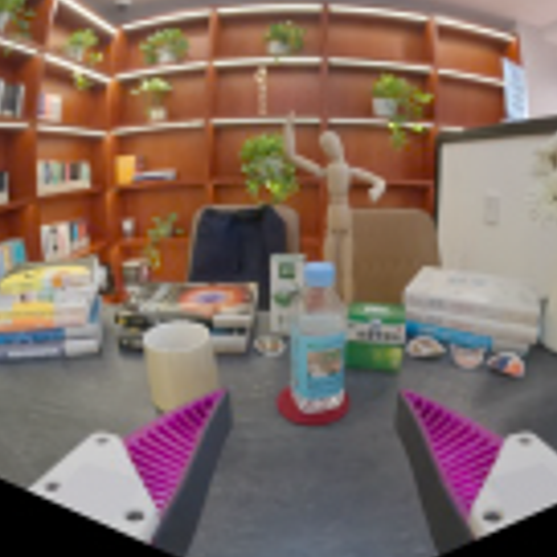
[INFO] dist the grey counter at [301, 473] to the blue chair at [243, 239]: 94cm
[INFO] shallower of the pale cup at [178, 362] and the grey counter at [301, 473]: the grey counter
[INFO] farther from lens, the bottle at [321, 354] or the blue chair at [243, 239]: the blue chair
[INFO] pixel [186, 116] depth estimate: 236cm
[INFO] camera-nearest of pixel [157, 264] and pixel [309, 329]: pixel [309, 329]
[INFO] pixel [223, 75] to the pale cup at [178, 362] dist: 245cm
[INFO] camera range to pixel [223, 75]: 226cm
